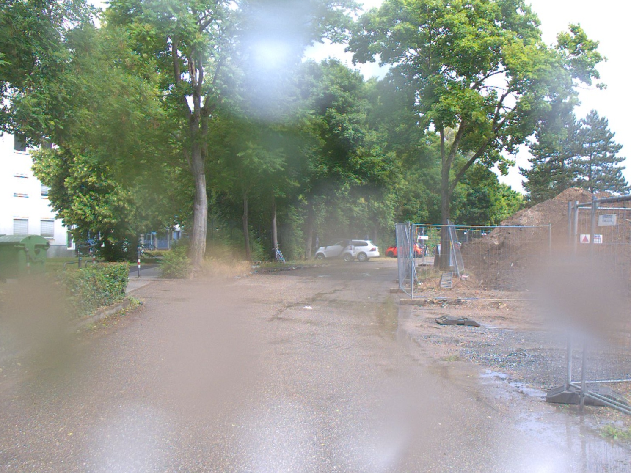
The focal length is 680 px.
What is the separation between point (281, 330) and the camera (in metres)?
12.8

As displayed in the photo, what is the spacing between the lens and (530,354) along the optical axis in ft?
34.3

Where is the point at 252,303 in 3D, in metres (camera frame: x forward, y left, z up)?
(18.02, 1.64, -1.66)

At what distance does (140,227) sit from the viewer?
127 ft

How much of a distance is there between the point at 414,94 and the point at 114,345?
2049 cm

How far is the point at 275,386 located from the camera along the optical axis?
7.80 meters

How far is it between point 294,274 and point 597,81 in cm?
1447

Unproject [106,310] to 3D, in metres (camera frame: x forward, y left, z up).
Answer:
(13.67, 4.13, -1.39)

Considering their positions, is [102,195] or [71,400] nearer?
[71,400]

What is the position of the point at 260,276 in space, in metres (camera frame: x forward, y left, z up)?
(28.77, 2.32, -1.58)

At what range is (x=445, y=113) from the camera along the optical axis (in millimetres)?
23679

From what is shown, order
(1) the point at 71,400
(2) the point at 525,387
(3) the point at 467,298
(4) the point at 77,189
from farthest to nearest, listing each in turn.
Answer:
(4) the point at 77,189, (3) the point at 467,298, (2) the point at 525,387, (1) the point at 71,400

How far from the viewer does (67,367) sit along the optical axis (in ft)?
28.1

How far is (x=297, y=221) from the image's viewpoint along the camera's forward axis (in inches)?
1802

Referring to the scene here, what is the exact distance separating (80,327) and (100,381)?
3.87 metres

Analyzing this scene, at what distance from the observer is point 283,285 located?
79.9ft

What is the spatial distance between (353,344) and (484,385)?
3.34 m

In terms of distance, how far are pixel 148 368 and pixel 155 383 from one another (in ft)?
3.31

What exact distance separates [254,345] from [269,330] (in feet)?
6.51

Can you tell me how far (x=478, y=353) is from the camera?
10584mm

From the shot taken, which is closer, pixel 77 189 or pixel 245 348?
pixel 245 348

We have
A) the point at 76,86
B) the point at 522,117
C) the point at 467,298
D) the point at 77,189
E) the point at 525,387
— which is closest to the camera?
the point at 525,387
